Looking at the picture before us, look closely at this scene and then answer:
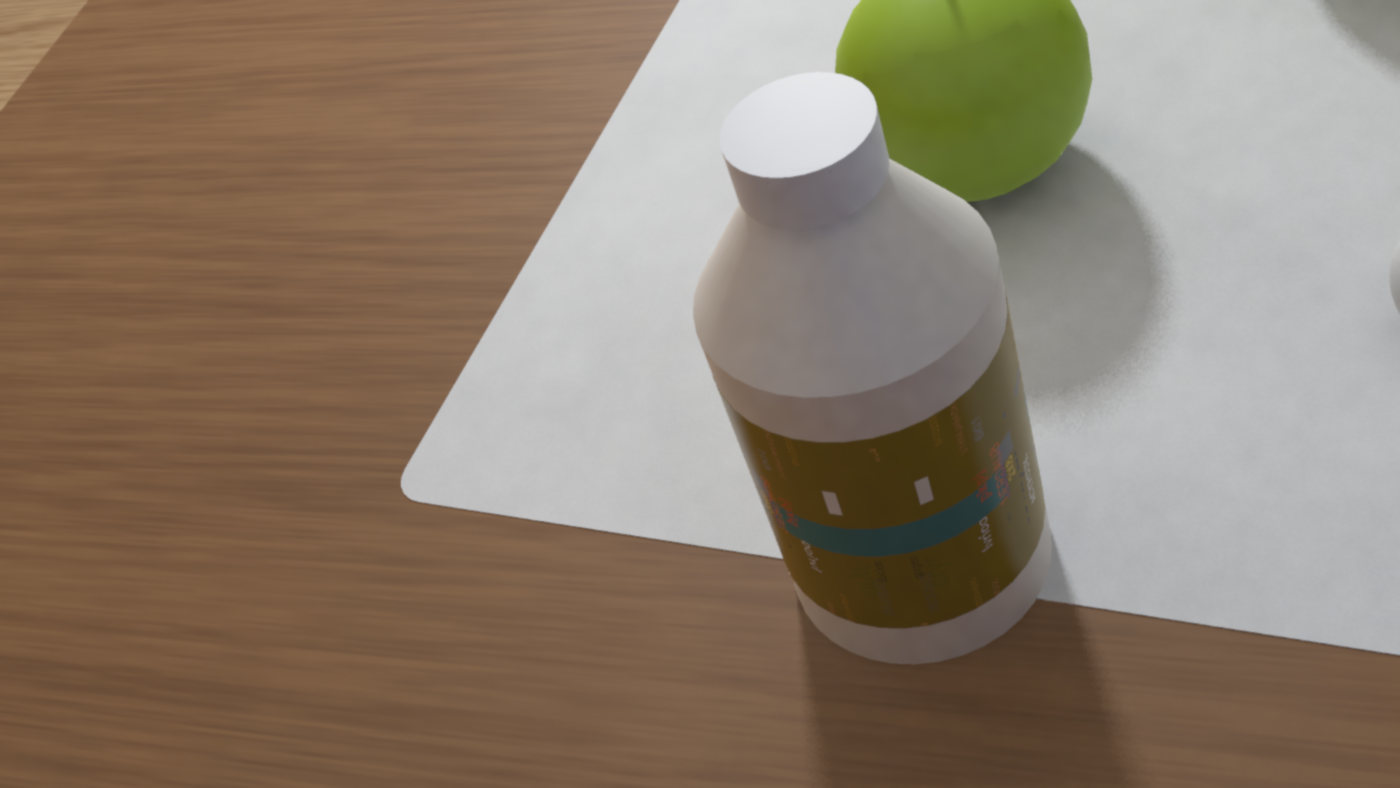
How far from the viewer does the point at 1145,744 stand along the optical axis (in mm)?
357

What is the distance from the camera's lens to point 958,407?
1.079ft

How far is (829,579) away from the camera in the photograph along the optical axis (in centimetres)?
36.9

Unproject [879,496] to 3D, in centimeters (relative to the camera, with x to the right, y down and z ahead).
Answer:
(3.7, 2.1, 34.0)

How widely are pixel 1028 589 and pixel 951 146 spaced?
128 millimetres

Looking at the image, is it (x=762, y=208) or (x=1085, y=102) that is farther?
(x=1085, y=102)

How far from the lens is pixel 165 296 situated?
0.560 metres

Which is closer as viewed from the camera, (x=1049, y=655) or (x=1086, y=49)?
(x=1049, y=655)

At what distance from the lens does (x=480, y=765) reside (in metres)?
0.399

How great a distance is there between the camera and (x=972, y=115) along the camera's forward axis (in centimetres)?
43.9

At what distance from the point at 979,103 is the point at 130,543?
0.893 ft

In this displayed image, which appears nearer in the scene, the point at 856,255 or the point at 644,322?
the point at 856,255

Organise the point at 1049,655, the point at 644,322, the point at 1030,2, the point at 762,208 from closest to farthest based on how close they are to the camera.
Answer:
the point at 762,208 < the point at 1049,655 < the point at 1030,2 < the point at 644,322

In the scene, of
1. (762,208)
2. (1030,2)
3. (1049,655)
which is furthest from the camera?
(1030,2)

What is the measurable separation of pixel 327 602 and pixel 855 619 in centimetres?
15.3

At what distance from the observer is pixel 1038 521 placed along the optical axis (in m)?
0.378

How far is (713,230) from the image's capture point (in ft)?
1.663

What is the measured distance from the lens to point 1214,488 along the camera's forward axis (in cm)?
39.5

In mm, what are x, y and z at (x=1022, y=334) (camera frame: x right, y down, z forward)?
(86, -16, 445)

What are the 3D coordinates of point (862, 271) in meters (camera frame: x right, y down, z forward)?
(0.031, -0.023, 0.313)

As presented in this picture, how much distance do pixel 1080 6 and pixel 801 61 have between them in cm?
9.2

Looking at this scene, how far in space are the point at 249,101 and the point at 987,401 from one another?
389 millimetres

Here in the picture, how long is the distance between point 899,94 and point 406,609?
19.0cm
